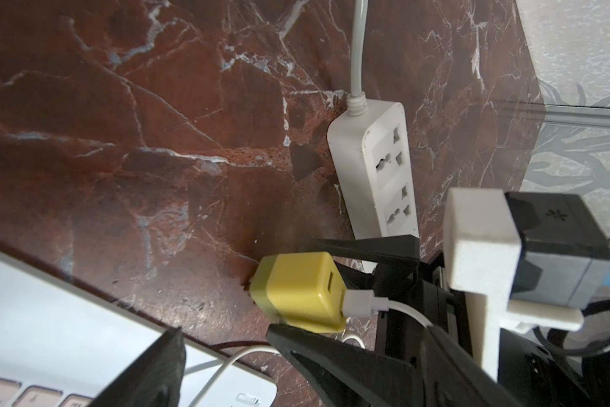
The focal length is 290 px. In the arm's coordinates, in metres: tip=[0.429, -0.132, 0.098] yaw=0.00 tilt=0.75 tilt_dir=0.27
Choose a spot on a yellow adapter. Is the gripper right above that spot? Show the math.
Yellow adapter: at (296, 285)
Spot straight below the gripper: (200, 245)
Gap right in the image ≈ 0.034 m
Gap up in the image ≈ -0.018 m
Image right, in the arm's axes = (cos(yaw), sin(yaw)) = (cos(0.00), sin(0.00)) = (1.000, 0.000)
Image up, in the arm's axes = (-sin(yaw), cos(yaw)) = (0.000, 1.000)
Move = gap right * image right + gap up * image up = 0.034 * (1.000, 0.000) + (-0.018) * (0.000, 1.000) = (0.034, -0.018) m
Goal = tip + move = (0.429, -0.132) + (0.034, -0.018) = (0.463, -0.150) m
Length of the move = sqrt(0.034^2 + (-0.018)^2) = 0.038 m
Lined up (within 0.02 m)? 0.038 >= 0.02, so no
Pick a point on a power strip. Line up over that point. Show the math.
Power strip: at (367, 138)
Spot straight below the gripper: (200, 245)
Gap right in the image ≈ 0.098 m
Gap up in the image ≈ 0.048 m
Image right, in the arm's axes = (cos(yaw), sin(yaw)) = (cos(0.00), sin(0.00)) = (1.000, 0.000)
Image up, in the arm's axes = (-sin(yaw), cos(yaw)) = (0.000, 1.000)
Move = gap right * image right + gap up * image up = 0.098 * (1.000, 0.000) + 0.048 * (0.000, 1.000) = (0.098, 0.048) m
Goal = tip + move = (0.429, -0.132) + (0.098, 0.048) = (0.527, -0.084) m
Length of the move = sqrt(0.098^2 + 0.048^2) = 0.109 m
Already lined up (within 0.02 m)? 0.109 >= 0.02, so no
